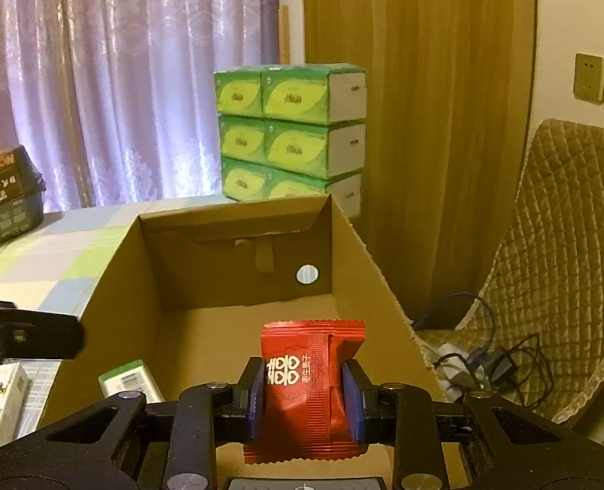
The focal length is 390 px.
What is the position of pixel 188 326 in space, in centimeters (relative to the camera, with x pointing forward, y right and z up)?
(43.5, -12.9, -9.1)

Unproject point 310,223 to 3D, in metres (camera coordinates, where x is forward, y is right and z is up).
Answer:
(0.431, 0.009, 0.023)

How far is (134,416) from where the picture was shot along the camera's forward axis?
3.02 inches

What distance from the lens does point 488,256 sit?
36.70 inches

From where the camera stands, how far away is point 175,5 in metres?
1.294

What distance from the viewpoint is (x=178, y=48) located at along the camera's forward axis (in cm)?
137.3

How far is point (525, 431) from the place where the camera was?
69mm

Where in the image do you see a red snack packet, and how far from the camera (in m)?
(312, 384), 0.128 m

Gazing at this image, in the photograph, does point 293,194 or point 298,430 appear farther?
point 293,194

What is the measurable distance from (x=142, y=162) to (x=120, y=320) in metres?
1.412

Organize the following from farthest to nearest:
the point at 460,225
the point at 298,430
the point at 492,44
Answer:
the point at 460,225
the point at 492,44
the point at 298,430

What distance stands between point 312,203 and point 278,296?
0.121 m

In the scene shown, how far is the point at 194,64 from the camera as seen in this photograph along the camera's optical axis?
1.402 m

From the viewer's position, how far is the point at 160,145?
1.571 m

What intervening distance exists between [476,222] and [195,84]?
3.760ft

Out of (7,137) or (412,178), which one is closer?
(412,178)

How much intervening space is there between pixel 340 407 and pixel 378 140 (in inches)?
27.99

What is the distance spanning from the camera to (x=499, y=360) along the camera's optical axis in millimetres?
685
